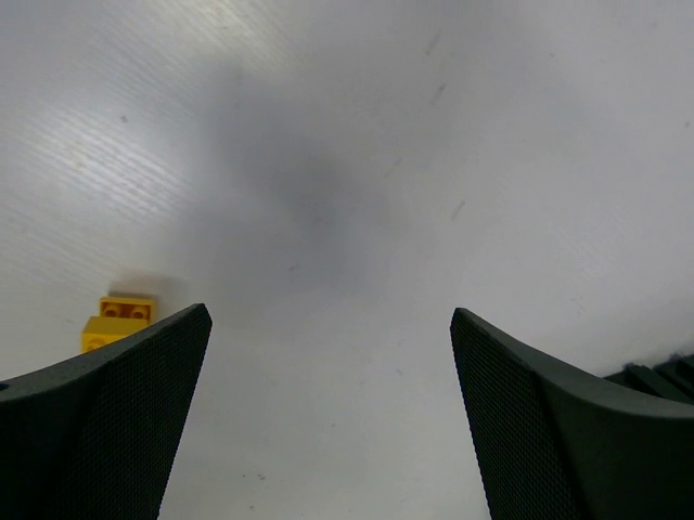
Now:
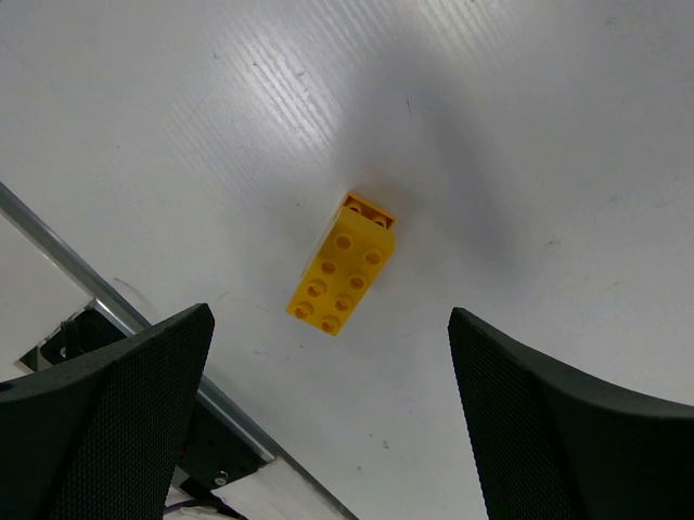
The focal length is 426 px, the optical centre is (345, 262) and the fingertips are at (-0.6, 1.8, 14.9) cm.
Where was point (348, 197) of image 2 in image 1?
[103, 304]
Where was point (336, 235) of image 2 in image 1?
[86, 346]
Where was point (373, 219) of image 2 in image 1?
[130, 314]
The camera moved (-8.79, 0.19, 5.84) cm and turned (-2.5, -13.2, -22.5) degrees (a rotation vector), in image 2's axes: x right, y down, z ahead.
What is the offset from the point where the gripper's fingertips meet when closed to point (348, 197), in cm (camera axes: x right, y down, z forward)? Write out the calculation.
Same point in image 1: (103, 304)
Lens distortion: small
With the camera's turn undone = (103, 304) rotated by (2.5, 13.2, 22.5) degrees = (223, 214)
Shift in x = 223 - 348 = -125 px
Pixels from centre = 223 - 345 = -122 px
Depth = (focal length × move right - pixels from centre × move ahead) / shift = (426 × (-8.79) - (-122) × 5.84) / (-125) = (-3744.54 - (-712.48)) / (-125) = -3032.06 / (-125) = 24.3 cm
Right of the camera = (x - centre x) × depth / focal length = (348 - 345) × 24.3 / 426 = 0.2 cm
Down from the camera = (y - centre y) × depth / focal length = (197 - 262) × 24.3 / 426 = -3.7 cm
Offset = (right, down, depth) - fingertips = (0.2, -3.7, 24.3) - (-0.6, 1.8, 14.9) = (0.8, -5.5, 9.4) cm
Would closing now pinch that exact spot? no
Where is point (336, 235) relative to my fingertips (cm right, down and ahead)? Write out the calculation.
Same point in image 1: (86, 346)
Lens distortion: small
With the camera's turn undone = (86, 346) rotated by (2.5, 13.2, 22.5) degrees = (197, 243)
Shift in x = 197 - 336 = -139 px
Pixels from centre = 197 - 345 = -148 px
Depth = (focal length × move right - pixels from centre × move ahead) / shift = (426 × (-8.79) - (-148) × 5.84) / (-139) = (-3744.54 - (-864.32)) / (-139) = -2880.22 / (-139) = 20.7 cm
Right of the camera = (x - centre x) × depth / focal length = (336 - 345) × 20.7 / 426 = -0.4 cm
Down from the camera = (y - centre y) × depth / focal length = (235 - 262) × 20.7 / 426 = -1.3 cm
Offset = (right, down, depth) - fingertips = (-0.4, -1.3, 20.7) - (-0.6, 1.8, 14.9) = (0.2, -3.1, 5.8) cm
Would closing now pinch that exact spot? no
